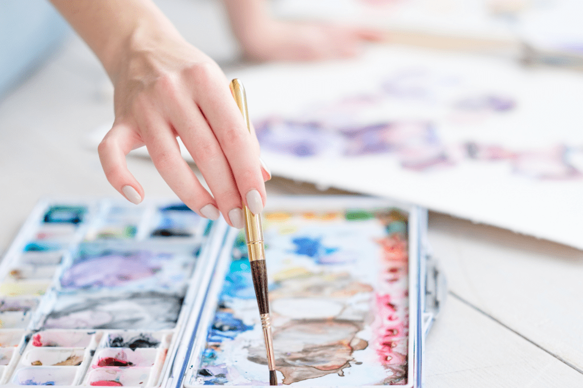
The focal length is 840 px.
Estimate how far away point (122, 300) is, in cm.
52.5
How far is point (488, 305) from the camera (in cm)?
50.9
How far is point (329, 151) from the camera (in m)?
0.668
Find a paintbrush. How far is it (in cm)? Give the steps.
Position in the image: (257, 248)
Edge pixels: (236, 80), (273, 383)
Size in pixels = √((273 − 236)² + (383 − 80)²) = 305 px
Actual size ≈ 16.5 cm
Depth = focal length × actual size ÷ size in pixels = 840 × 16.5 ÷ 305 = 45.4 cm
